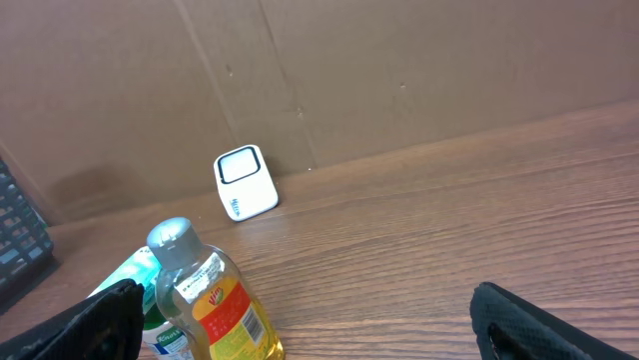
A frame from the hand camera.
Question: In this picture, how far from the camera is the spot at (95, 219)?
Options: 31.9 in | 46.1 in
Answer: 31.9 in

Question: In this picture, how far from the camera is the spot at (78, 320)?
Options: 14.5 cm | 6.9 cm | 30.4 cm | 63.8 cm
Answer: 6.9 cm

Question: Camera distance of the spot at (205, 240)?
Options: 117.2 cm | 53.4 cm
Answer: 53.4 cm

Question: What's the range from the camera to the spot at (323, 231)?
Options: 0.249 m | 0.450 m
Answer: 0.450 m

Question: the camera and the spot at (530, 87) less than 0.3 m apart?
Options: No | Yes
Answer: No

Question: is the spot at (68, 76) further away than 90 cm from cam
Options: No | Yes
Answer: No

